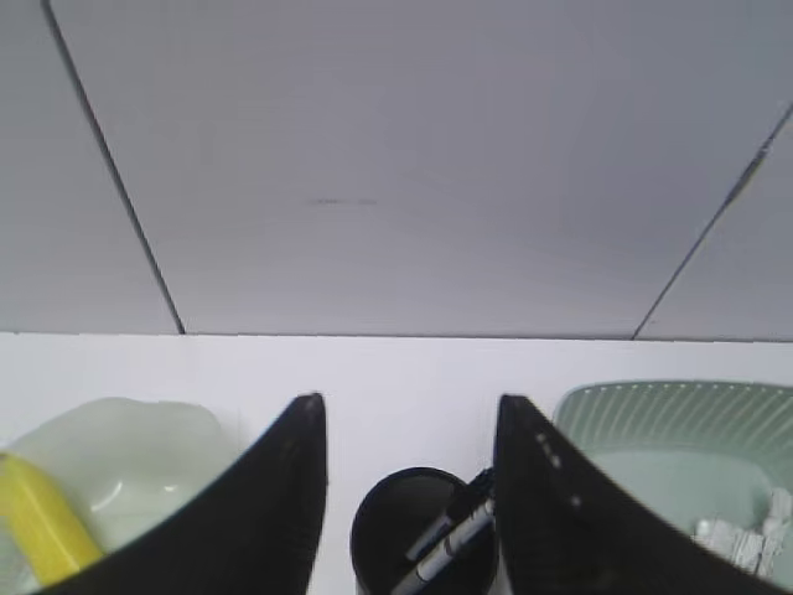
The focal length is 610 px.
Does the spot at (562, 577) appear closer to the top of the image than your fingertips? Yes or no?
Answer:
No
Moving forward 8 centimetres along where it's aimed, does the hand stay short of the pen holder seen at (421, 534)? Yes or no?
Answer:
Yes
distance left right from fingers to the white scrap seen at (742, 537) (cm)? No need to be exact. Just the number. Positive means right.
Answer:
23
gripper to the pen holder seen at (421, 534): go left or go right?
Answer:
right
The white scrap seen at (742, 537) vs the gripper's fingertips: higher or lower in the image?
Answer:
Lower
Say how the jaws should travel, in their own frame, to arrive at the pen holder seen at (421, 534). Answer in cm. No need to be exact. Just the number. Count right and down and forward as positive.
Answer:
(1, 20, 19)
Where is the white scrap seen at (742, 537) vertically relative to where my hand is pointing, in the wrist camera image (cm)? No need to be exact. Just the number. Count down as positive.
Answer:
24
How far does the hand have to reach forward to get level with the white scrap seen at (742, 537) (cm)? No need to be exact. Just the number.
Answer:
23
